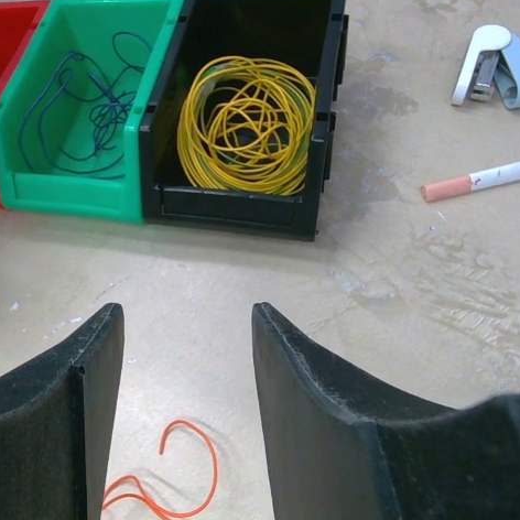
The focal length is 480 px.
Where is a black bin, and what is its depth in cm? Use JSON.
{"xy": [284, 26], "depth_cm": 36.7}
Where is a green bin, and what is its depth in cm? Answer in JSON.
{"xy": [64, 120], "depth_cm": 42.1}
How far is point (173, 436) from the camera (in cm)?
29.9
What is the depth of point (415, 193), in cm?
34.0
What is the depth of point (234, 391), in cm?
30.4
